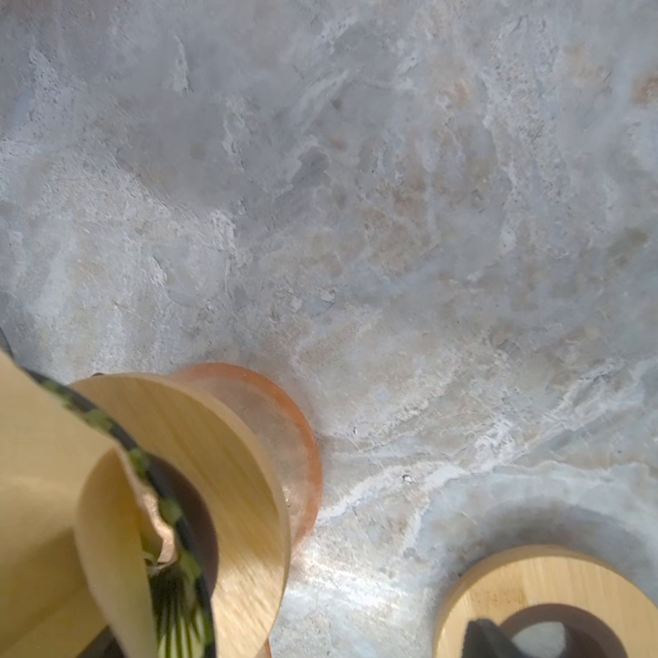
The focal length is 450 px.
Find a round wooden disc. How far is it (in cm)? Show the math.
Position in the image: (180, 423)
Endpoints: (146, 374), (270, 630)
Size in pixels = √((270 − 146)² + (630 − 374)²) = 284 px
Real size ≈ 8.0 cm
Distance from the camera = focal length × real size / size in pixels = 450 × 8.0 / 284 = 12.7 cm
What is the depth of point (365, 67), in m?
0.213
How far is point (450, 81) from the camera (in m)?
0.208
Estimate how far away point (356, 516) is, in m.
0.230
